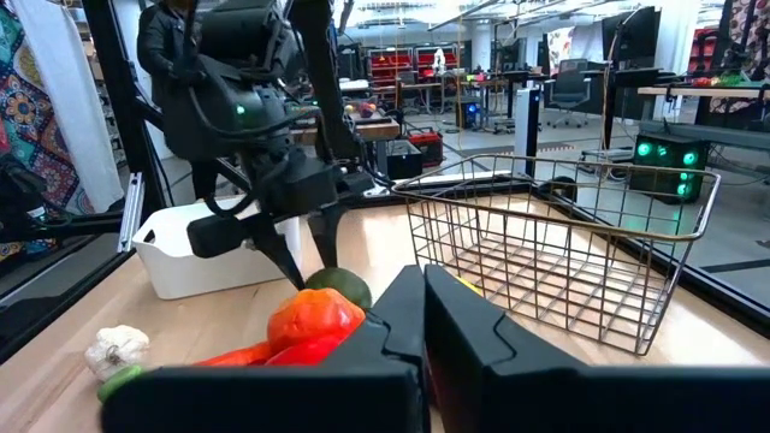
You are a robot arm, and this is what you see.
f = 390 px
The approach-axis offset between the TCP and the red pepper located at 306,354 is 11cm.
For pointing at the red pepper located at 306,354, the required shift in the wrist image is down.
To bring the tool in line with the red pepper located at 306,354, nudge it left.
